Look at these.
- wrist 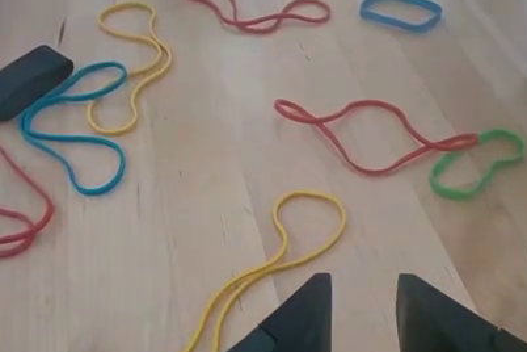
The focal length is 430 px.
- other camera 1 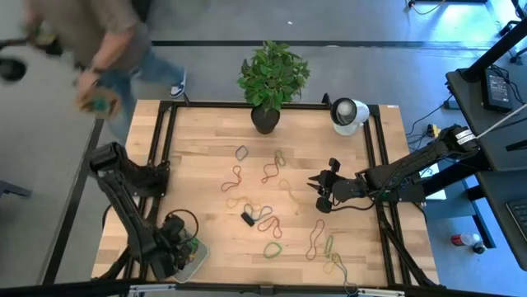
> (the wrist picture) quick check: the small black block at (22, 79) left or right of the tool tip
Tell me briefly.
It's left for the small black block at (22, 79).
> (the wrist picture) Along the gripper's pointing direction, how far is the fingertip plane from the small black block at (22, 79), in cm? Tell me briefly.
About 17.1 cm along the axis.
